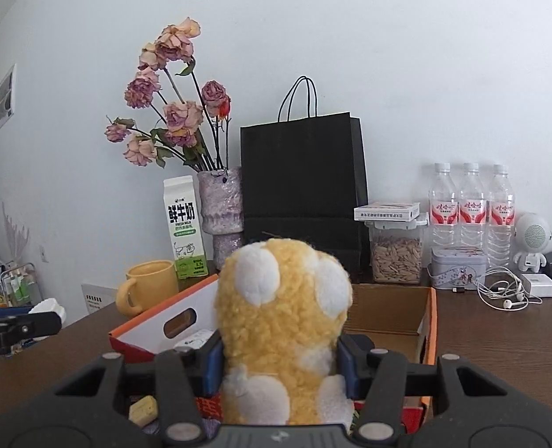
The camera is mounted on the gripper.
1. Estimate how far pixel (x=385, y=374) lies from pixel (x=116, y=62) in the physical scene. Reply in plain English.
Pixel (x=116, y=62) and pixel (x=385, y=374) are 1236mm apart.
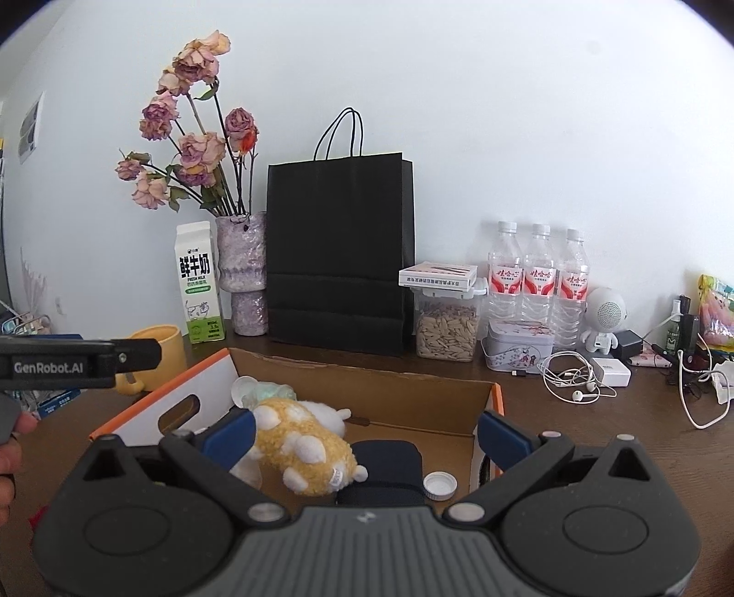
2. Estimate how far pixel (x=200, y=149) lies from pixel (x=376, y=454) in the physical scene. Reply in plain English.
Pixel (x=376, y=454) and pixel (x=200, y=149) are 514mm apart.
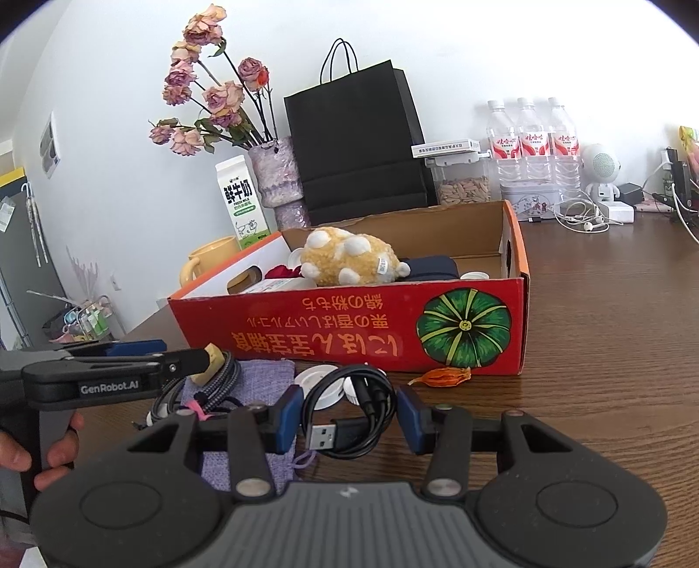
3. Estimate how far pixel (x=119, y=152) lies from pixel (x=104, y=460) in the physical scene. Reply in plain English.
Pixel (x=104, y=460) and pixel (x=119, y=152) are 1430mm apart.
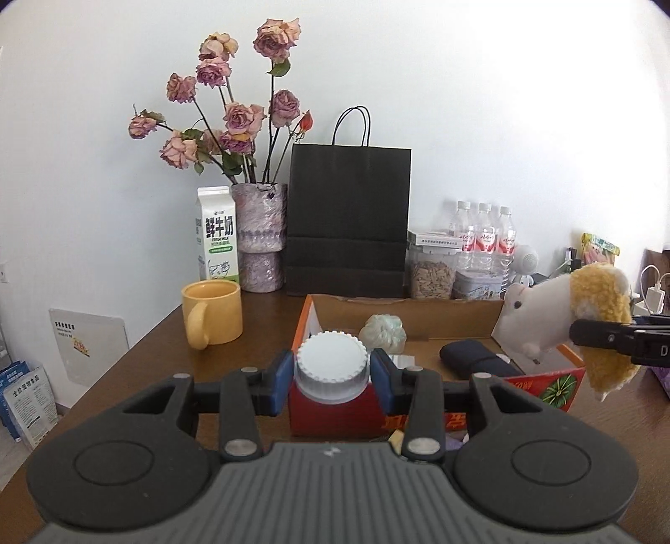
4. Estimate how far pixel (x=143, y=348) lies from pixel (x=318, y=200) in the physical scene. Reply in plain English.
Pixel (x=318, y=200) and pixel (x=143, y=348) are 439mm apart.
